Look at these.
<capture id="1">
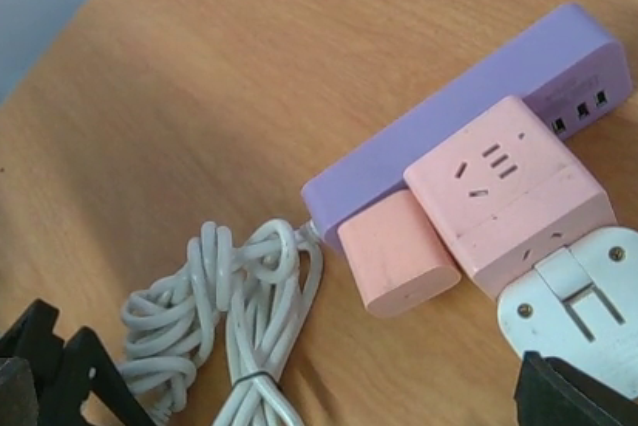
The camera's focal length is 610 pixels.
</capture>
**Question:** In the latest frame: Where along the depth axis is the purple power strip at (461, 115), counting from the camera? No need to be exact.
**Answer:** 274 mm

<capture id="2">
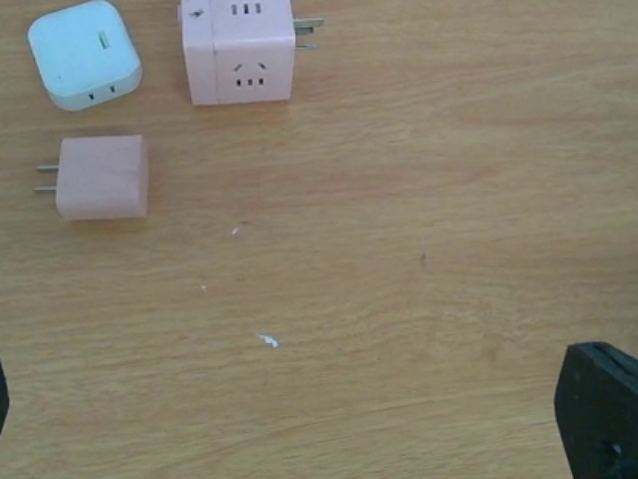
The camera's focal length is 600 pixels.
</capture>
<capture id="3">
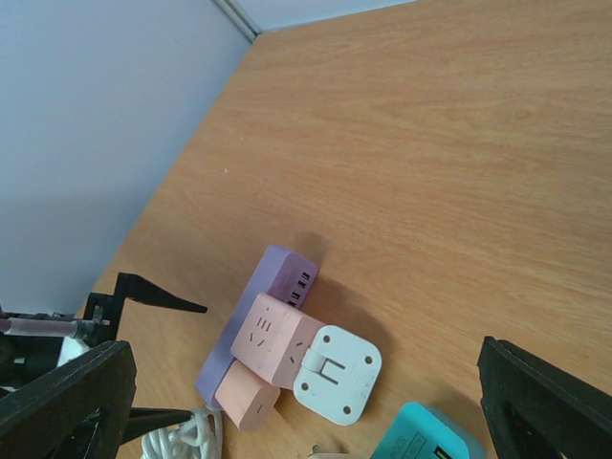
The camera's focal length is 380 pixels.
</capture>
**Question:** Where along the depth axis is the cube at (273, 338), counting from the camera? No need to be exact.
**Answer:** 309 mm

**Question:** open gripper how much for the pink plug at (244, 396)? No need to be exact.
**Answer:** 48 mm

